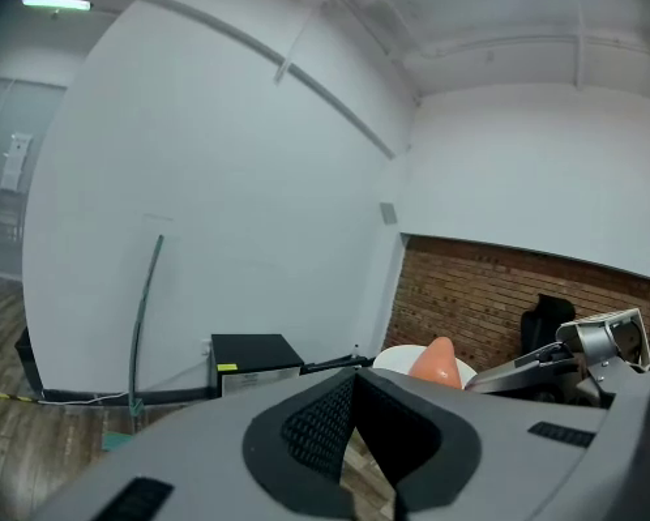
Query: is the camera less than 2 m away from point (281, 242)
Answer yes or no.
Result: Yes
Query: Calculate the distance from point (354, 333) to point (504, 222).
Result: That's roughly 1.62 m.
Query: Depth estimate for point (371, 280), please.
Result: About 1.83 m from the camera.
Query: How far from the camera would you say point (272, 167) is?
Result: I'd estimate 1.11 m.
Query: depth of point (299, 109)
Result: 1.12 m, roughly.
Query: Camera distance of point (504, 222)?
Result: Depth: 1.11 m.
